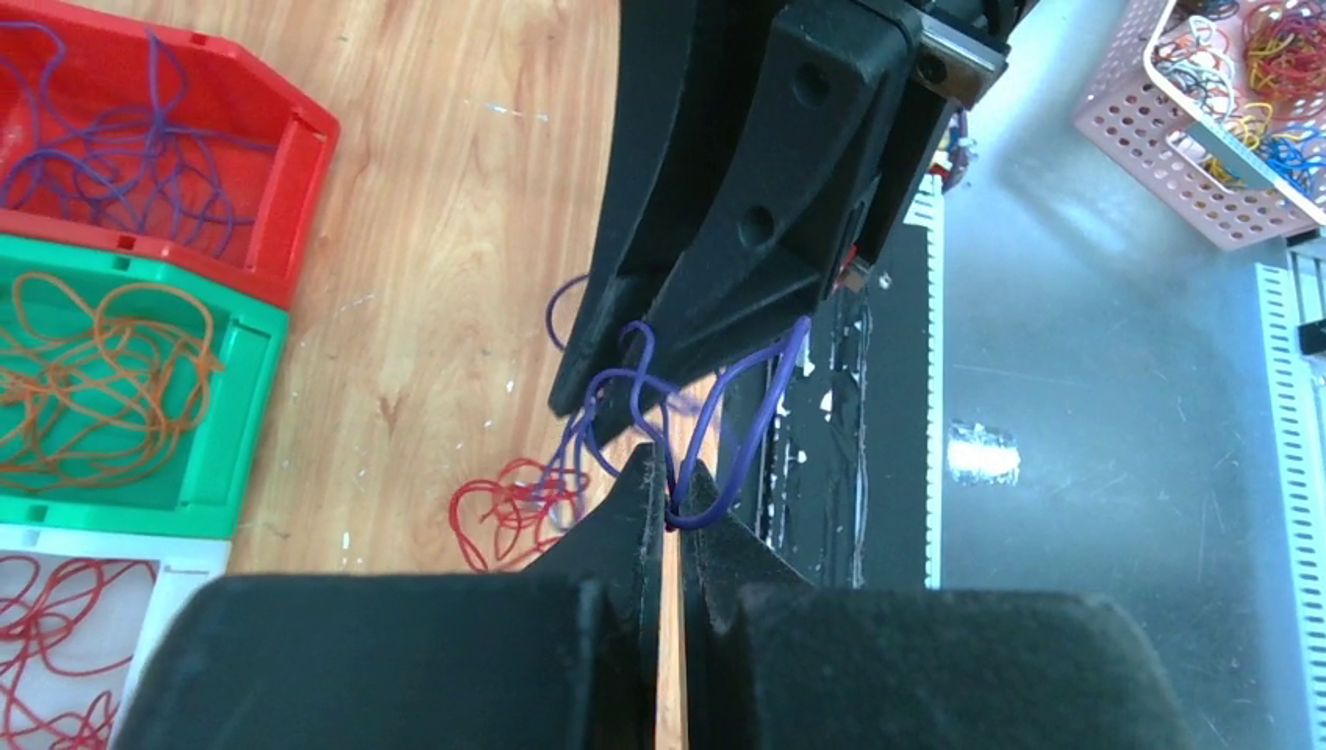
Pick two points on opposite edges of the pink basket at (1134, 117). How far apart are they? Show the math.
Physical span ~ 21.2 cm
Edge pixels: (1110, 46), (1270, 237)
Apparent span = sqrt((1270 - 1110)**2 + (237 - 46)**2) = 249 px
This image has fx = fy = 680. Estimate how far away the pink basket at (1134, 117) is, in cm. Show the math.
Distance from the camera = focal length * physical span / apparent span = 680 * 21.2 / 249 = 57.9 cm
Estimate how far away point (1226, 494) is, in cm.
54.9
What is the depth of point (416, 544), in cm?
38.3
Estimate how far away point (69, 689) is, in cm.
32.2
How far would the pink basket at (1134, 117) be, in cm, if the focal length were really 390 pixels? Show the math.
Distance from the camera = focal length * physical span / apparent span = 390 * 21.2 / 249 = 33.2 cm
